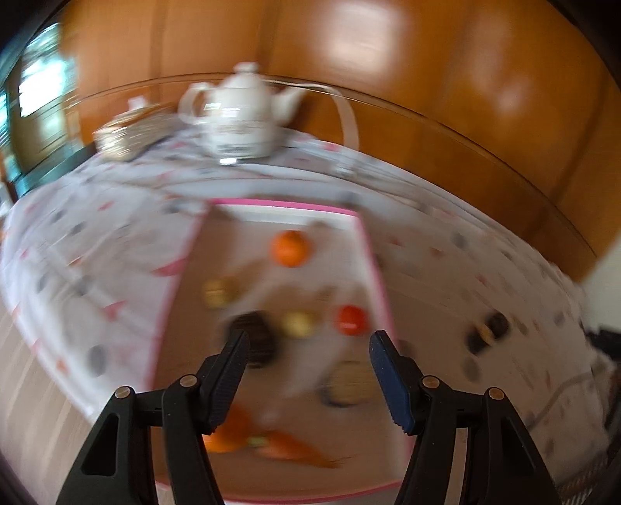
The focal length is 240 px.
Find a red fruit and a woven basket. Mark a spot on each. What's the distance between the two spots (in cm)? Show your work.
Red fruit: at (351, 319), depth ≈ 20.5 cm
Woven basket: at (128, 136), depth ≈ 34.7 cm
Gap in the image plane ≈ 54.8 cm
Depth gap = 34.7 - 20.5 = 14.2 cm
Straight-line distance = √(gap in the image plane² + depth gap²) = √(54.8² + 14.2²) = 56.6 cm
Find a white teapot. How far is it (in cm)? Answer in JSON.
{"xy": [243, 113], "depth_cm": 33.6}
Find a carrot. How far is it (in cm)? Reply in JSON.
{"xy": [294, 446], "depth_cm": 13.1}
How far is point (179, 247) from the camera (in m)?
0.256
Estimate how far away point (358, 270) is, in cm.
27.3
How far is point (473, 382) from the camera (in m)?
0.204
